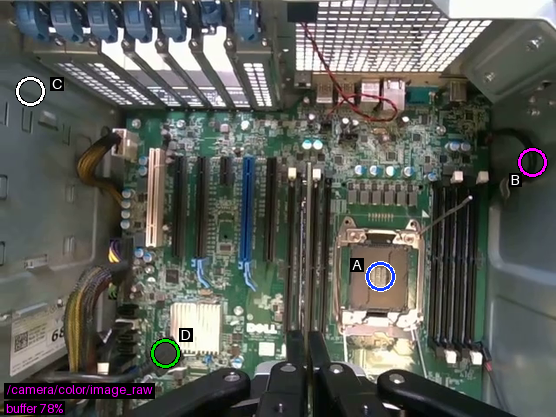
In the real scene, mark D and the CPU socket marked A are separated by 7 inches, point to point.
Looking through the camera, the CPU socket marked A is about 12 inches away.
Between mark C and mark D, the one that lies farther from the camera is mark D.
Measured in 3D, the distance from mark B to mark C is 13 inches.
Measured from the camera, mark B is 9 inches away.
